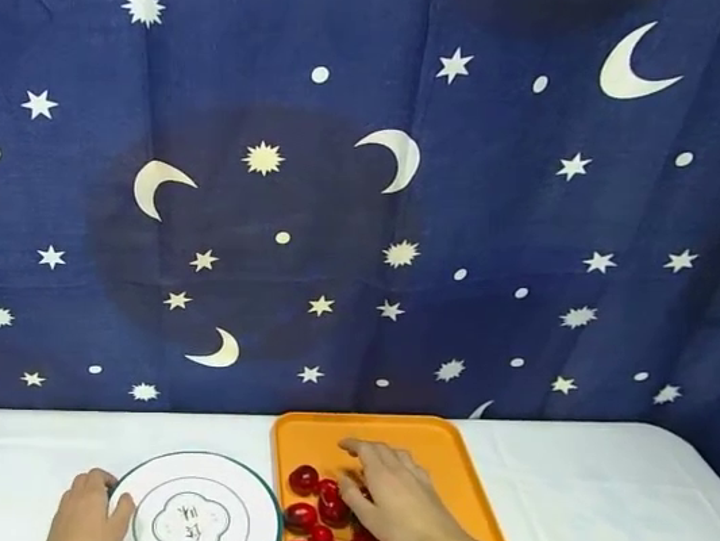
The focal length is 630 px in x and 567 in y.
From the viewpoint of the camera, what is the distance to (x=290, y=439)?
0.73 meters

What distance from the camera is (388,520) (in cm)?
56.2

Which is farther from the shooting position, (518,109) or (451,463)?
(451,463)

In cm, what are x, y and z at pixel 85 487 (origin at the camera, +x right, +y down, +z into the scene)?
(-25.8, 23.2, 56.5)

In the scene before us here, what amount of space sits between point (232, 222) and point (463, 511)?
40.2cm

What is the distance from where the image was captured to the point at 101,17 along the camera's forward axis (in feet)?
1.51

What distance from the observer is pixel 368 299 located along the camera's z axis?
2.189 ft

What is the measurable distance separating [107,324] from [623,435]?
0.62 metres

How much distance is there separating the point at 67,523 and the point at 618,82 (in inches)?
24.81

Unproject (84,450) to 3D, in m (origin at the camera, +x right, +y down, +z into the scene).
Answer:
(-0.307, 0.228, 0.668)

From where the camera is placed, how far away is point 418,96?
0.53m

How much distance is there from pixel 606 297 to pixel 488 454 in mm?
227

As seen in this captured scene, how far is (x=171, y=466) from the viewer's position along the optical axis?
2.183ft

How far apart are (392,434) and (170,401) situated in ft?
0.86

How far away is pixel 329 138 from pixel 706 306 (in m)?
0.47

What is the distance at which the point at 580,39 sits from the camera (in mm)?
563

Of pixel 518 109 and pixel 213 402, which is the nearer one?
pixel 518 109

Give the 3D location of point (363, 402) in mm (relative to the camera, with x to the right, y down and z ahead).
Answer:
(1, 174, 775)

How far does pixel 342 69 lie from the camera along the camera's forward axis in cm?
52.7

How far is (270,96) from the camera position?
52.8cm
